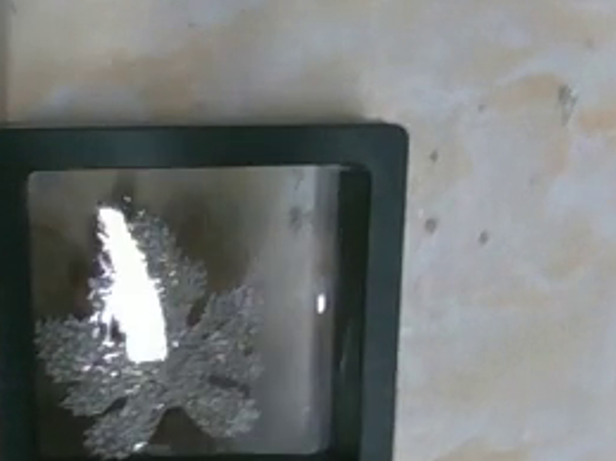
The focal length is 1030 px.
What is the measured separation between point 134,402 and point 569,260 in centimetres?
8.5

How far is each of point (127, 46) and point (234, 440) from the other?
0.07m

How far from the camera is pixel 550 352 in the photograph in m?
0.20

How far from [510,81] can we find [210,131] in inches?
2.19

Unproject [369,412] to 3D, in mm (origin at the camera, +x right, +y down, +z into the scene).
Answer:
(11, 33, 188)

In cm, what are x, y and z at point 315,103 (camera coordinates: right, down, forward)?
(0.0, -2.2, 19.0)

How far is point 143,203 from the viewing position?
0.18 m

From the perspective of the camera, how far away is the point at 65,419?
7.02 inches

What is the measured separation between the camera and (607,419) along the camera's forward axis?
0.21 meters

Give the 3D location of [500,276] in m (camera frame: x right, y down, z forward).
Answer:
(0.035, 0.009, 0.200)

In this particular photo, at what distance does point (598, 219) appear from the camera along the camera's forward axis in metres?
0.20

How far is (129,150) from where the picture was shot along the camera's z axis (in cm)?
17.7

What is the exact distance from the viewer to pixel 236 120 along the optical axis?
188 mm

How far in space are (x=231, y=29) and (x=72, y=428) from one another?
76 mm

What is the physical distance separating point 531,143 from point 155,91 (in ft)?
0.23

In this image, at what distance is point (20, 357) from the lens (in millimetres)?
174

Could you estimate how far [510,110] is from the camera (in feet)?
0.65
